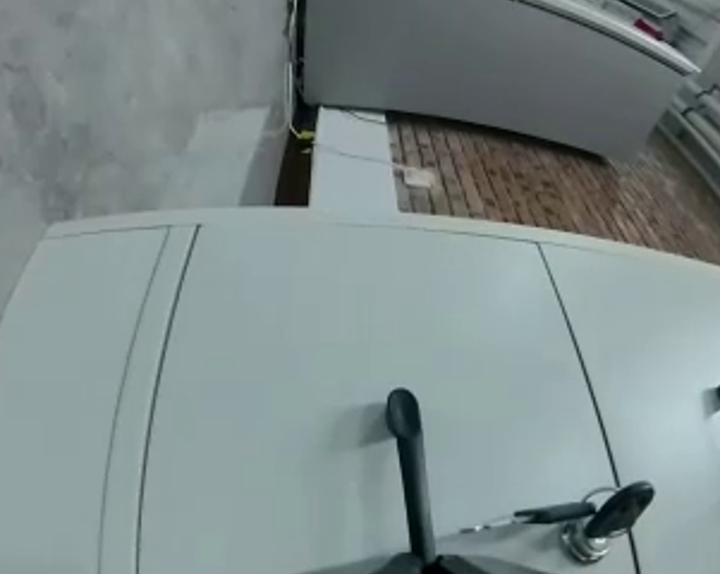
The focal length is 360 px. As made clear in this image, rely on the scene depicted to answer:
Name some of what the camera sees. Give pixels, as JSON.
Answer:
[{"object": "white bottom drawer", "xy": [288, 398]}, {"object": "key", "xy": [618, 513]}]

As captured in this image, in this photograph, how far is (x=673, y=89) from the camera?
1.145 m

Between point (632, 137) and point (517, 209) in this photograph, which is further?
point (632, 137)

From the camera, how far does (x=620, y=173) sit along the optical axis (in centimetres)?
152.3

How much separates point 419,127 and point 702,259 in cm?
135.4

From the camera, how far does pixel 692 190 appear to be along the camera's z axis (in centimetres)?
163.9

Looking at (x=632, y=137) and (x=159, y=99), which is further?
(x=632, y=137)

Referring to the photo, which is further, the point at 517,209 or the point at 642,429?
the point at 517,209

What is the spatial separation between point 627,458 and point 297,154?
45.82 inches

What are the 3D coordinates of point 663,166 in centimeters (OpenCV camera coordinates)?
(176.2, -84.0, 174.3)

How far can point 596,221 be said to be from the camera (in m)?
1.210

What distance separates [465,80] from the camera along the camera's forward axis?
4.183 ft

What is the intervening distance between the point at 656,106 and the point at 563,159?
47.8 centimetres

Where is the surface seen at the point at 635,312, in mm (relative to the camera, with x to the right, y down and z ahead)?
(153, 7, 168)

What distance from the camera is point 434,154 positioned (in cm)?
133.1

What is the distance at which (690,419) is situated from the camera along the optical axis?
0.126 metres

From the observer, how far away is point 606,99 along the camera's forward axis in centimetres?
124.6

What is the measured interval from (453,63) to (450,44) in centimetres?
7.2
